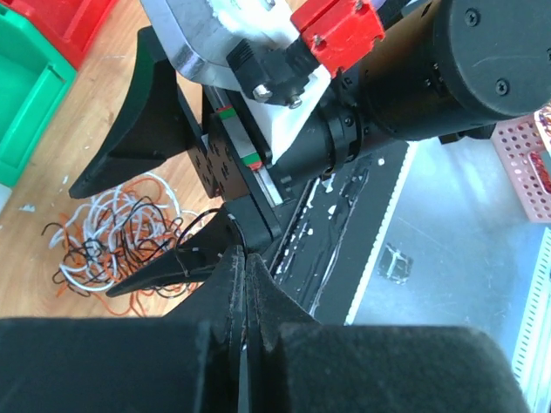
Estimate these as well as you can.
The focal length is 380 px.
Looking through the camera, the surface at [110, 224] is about 14.0 inches away.
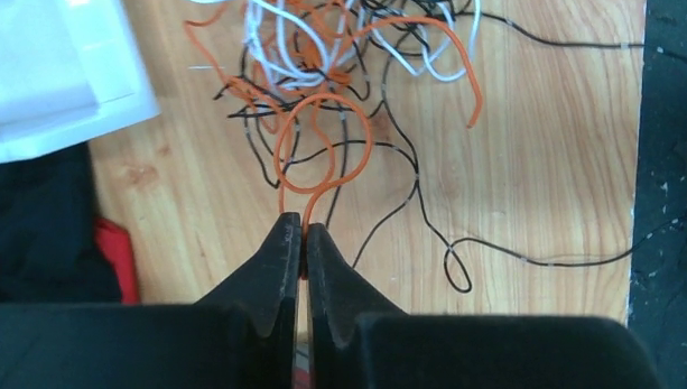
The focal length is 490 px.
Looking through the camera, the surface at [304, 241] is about 5.0 inches away.
